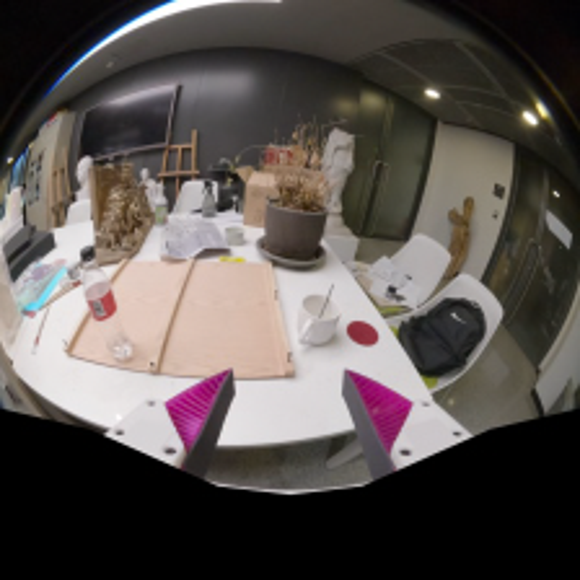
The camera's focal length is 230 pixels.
[request] Camera-to-point at x=280, y=381 range in centimetres? Format: JSON
[reply] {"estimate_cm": 41.4}
[request] Camera-to-round white table at x=260, y=389 range in centimetres? Format: JSON
[reply] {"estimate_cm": 39.1}
[request] Camera-to-tan paper sheet at x=195, y=317 range in centimetres? Format: JSON
[reply] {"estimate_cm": 51.9}
[request] Camera-to-point at x=278, y=332 range in centimetres? Format: JSON
[reply] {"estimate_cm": 50.3}
[request] Camera-to-point at x=381, y=154 range in centimetres? Format: JSON
[reply] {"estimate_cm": 281.7}
